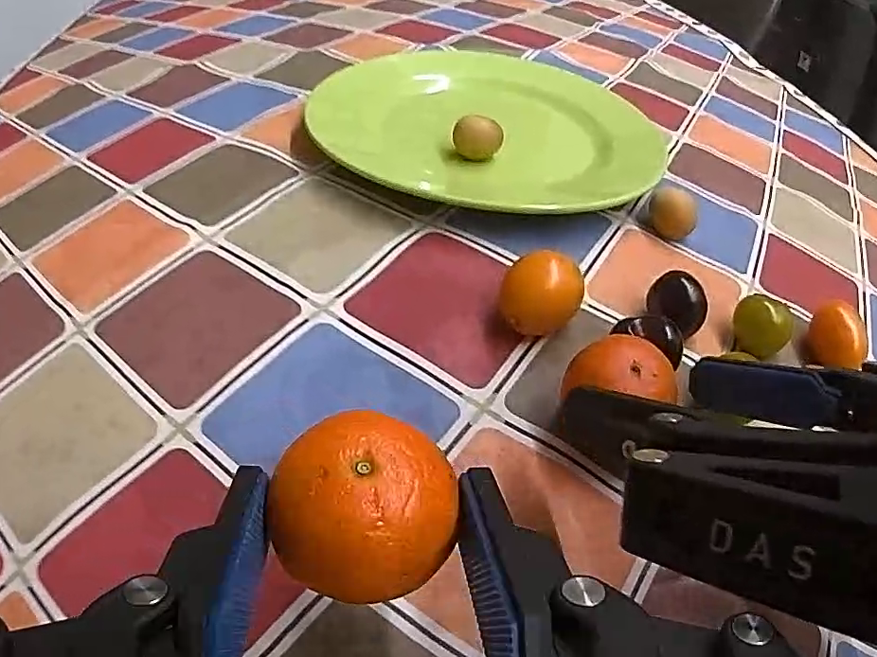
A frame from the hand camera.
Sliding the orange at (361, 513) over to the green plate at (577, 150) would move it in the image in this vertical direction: up.
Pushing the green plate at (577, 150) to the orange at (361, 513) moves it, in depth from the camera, closer
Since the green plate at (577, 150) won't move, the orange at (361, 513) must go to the right in the image to meet it.
